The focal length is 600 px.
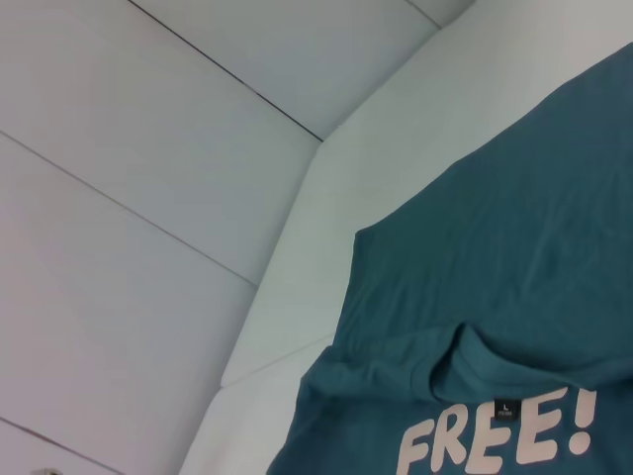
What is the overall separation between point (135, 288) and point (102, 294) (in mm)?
54

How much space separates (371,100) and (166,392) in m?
0.651

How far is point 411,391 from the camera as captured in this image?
49.9cm

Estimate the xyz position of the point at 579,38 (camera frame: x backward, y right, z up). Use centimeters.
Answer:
(-60.3, 25.5, 20.1)

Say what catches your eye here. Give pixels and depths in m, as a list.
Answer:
- small dark neck tag (504, 408): 0.394 m

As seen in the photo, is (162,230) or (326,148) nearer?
(162,230)

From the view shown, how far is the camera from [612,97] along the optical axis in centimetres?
49.8

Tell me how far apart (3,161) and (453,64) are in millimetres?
716

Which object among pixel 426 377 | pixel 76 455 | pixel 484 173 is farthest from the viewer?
pixel 76 455

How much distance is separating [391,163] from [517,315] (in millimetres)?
458

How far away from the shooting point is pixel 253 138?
4.057 ft

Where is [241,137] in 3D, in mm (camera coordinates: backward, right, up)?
(-1222, -165, 209)

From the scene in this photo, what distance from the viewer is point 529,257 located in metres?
0.471

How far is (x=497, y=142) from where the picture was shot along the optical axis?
0.626 meters

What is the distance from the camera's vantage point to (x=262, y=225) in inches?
46.44

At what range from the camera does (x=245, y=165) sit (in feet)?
3.952

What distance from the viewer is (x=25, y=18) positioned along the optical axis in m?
1.056

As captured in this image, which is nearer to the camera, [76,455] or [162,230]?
[76,455]
